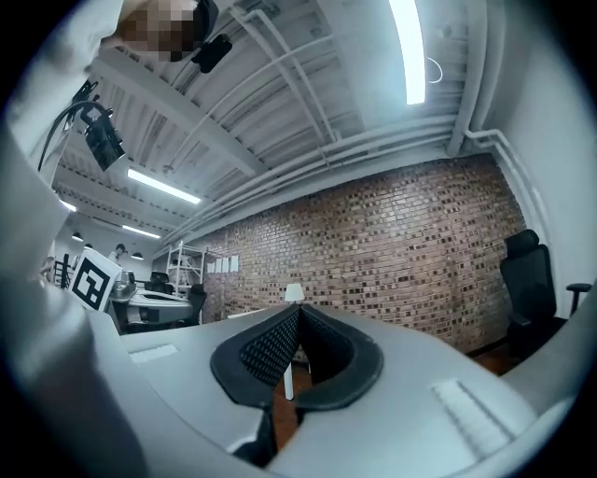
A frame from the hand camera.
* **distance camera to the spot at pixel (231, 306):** 7.1 feet
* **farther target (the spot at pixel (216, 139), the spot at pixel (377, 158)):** The spot at pixel (377, 158)
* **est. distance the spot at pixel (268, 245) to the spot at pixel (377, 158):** 6.6 feet
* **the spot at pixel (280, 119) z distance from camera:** 4.6 feet
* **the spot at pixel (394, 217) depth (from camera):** 4.6 feet
